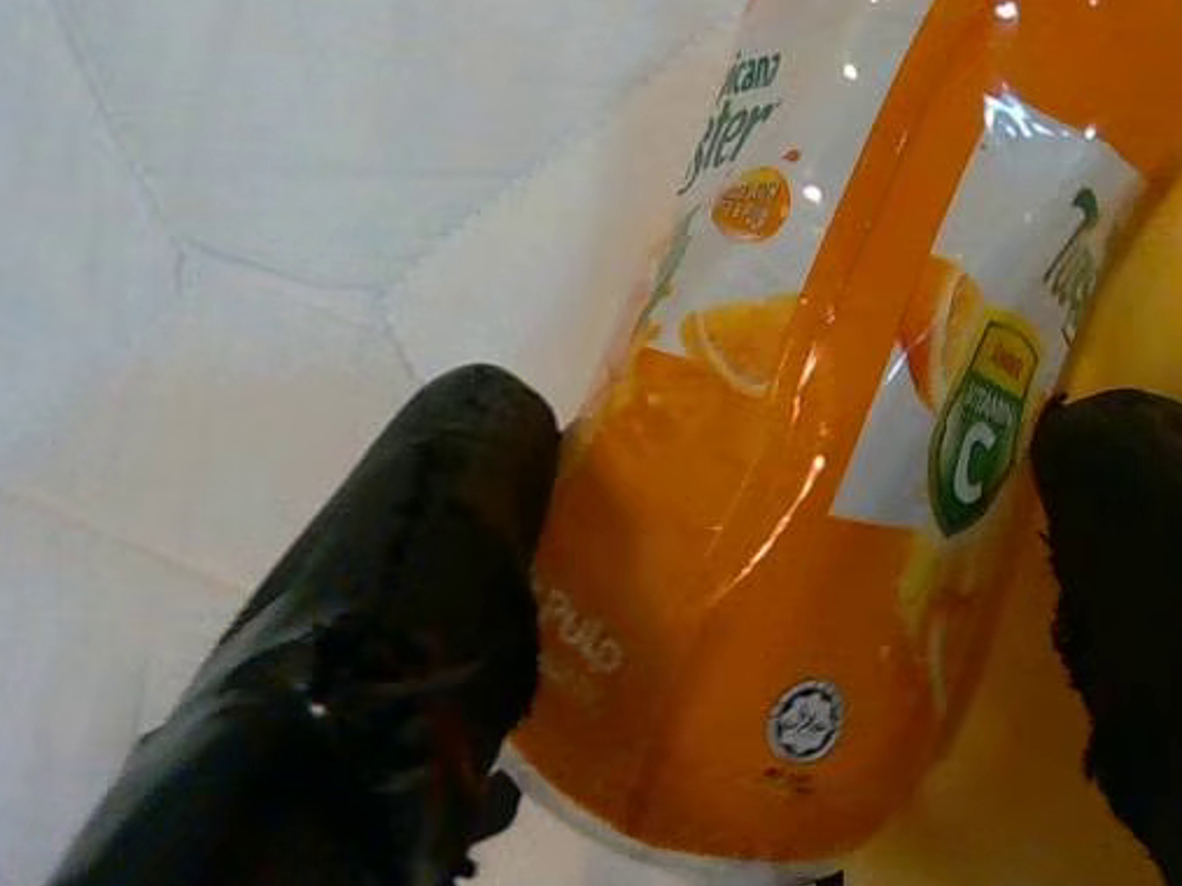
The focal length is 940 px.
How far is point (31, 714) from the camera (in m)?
0.141
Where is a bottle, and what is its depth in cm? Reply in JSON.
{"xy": [973, 66], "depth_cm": 8.8}
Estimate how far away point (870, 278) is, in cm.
8.6
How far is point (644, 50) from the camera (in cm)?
14.2
